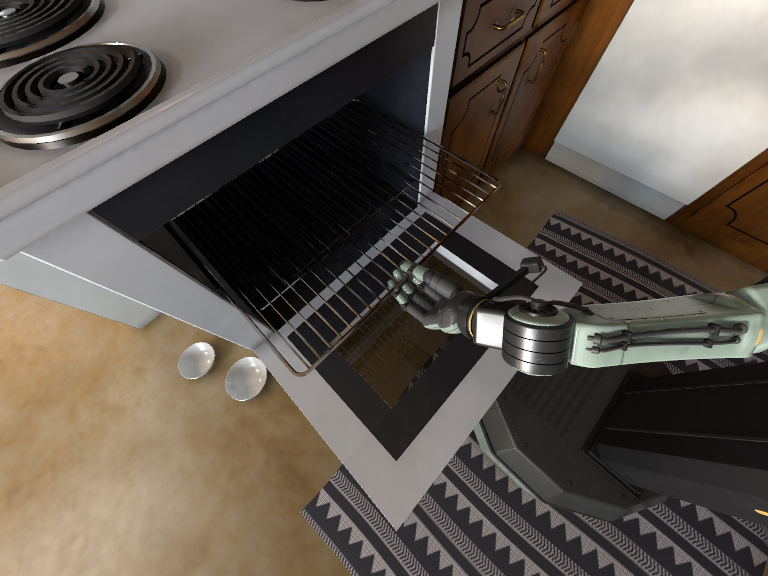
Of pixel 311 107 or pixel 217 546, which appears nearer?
pixel 311 107

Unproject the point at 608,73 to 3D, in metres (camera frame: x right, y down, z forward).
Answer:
(0.847, -0.809, 1.021)

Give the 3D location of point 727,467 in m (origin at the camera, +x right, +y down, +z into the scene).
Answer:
(0.510, 0.267, 0.402)

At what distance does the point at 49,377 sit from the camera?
1.09 m

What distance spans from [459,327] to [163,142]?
0.41 m

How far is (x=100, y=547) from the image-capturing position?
85.5 cm

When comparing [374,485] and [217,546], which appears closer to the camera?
[374,485]

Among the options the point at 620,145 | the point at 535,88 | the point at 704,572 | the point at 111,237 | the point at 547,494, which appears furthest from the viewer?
the point at 620,145

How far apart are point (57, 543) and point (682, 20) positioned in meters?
2.55

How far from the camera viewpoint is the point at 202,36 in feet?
1.14

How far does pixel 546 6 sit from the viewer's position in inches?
29.55

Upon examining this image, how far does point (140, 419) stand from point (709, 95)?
7.459ft

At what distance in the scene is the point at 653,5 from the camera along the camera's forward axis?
0.85 metres

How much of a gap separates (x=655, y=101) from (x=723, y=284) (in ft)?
2.60

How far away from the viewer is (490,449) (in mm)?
760

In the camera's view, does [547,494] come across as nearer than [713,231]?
Yes

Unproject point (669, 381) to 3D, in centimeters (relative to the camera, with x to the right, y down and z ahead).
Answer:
(64.8, 21.2, 61.5)

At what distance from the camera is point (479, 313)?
1.168ft

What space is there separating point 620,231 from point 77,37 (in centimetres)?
174.0

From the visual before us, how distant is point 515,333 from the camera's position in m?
0.31

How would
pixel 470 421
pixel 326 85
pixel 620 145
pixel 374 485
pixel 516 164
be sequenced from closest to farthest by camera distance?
pixel 326 85 → pixel 374 485 → pixel 470 421 → pixel 620 145 → pixel 516 164

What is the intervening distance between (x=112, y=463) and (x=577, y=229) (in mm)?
2076

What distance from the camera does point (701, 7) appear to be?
790 millimetres
